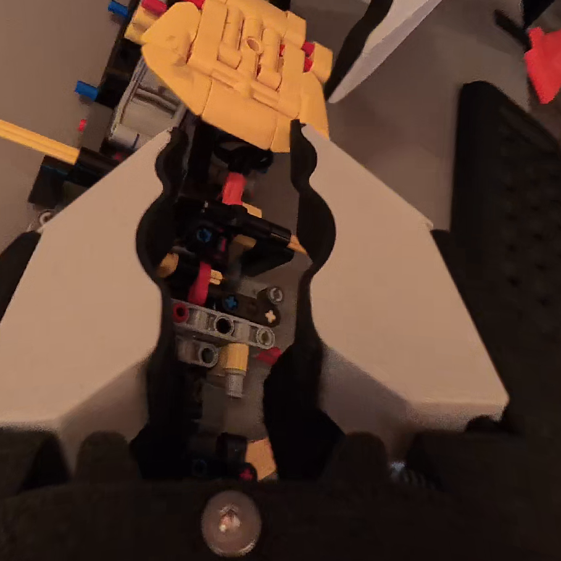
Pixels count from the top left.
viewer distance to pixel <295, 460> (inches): 7.5
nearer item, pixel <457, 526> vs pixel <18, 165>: pixel <457, 526>
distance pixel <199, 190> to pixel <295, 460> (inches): 4.0
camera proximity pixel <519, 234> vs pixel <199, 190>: pixel <199, 190>
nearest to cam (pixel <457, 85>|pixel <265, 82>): pixel <265, 82>
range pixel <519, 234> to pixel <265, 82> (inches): 8.1
